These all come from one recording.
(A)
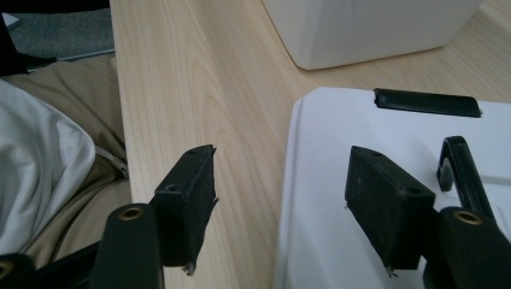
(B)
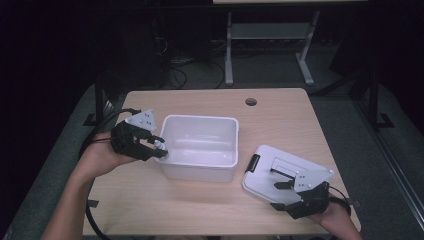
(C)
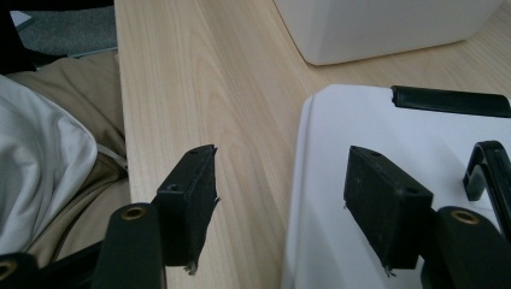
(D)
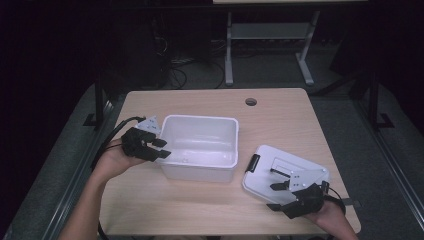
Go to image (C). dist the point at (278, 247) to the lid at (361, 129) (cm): 8.6
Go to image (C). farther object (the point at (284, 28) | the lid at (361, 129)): point at (284, 28)
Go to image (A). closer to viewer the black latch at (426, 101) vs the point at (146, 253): point at (146, 253)
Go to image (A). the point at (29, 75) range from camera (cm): 34.1
